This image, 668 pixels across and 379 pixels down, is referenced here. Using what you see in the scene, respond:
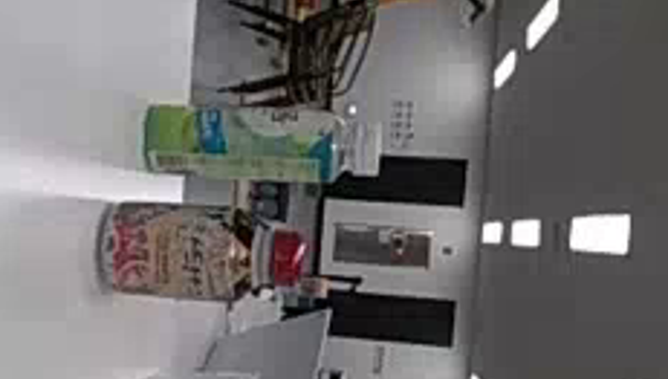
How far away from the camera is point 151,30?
48.2 cm

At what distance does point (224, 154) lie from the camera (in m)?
0.47

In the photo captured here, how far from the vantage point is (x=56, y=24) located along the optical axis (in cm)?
33.6

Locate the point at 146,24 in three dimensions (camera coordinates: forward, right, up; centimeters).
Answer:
(46.8, -14.1, 12.3)

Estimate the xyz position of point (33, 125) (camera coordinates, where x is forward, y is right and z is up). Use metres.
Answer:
(0.316, -0.157, 0.034)

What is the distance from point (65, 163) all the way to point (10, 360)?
0.12 m

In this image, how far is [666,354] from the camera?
3900mm

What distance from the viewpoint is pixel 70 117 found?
14.04 inches

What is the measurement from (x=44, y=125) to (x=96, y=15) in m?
0.10

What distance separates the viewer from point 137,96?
0.46 m

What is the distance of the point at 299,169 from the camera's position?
46.9cm

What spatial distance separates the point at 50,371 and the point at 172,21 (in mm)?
309

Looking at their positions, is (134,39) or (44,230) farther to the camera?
(134,39)

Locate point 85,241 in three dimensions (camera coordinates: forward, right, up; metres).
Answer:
(0.382, -0.158, -0.033)

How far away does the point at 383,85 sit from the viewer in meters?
9.48

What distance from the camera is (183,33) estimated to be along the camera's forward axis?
1.827 feet

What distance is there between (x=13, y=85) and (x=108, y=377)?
22.6 centimetres

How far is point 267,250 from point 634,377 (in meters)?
4.53

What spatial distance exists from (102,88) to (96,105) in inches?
0.52
